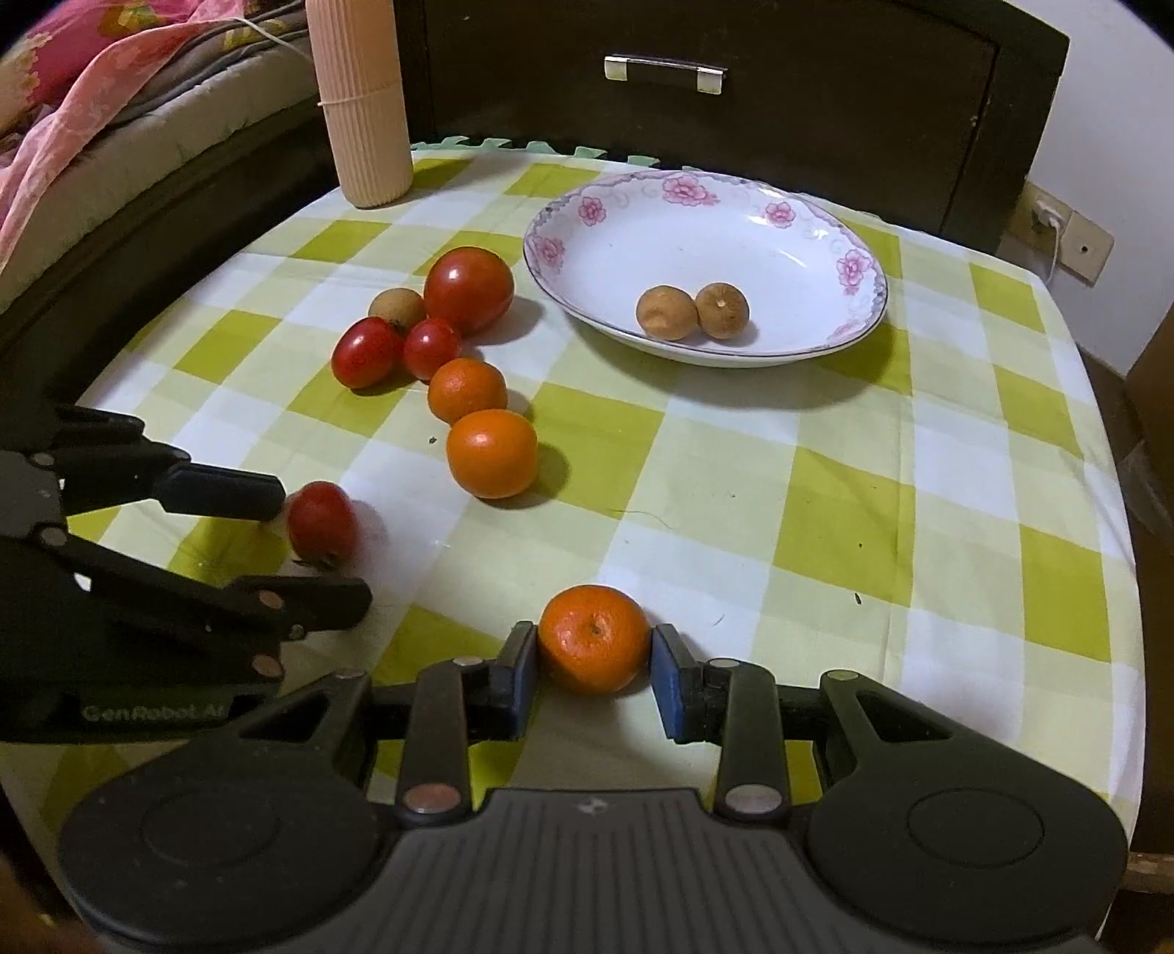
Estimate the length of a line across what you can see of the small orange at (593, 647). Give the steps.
Physical size ≈ 2.8 cm
Edge pixels: (593, 585), (593, 695)
Apparent size = 695 - 585 = 110 px
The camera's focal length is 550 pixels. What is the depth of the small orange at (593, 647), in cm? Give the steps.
Depth = focal length × physical size / apparent size = 550 × 2.8 / 110 = 14.0 cm
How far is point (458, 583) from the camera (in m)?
0.185
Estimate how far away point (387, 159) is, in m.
0.314
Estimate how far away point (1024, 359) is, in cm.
24.5
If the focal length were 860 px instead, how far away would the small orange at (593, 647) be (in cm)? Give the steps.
Depth = focal length × physical size / apparent size = 860 × 2.8 / 110 = 21.9 cm
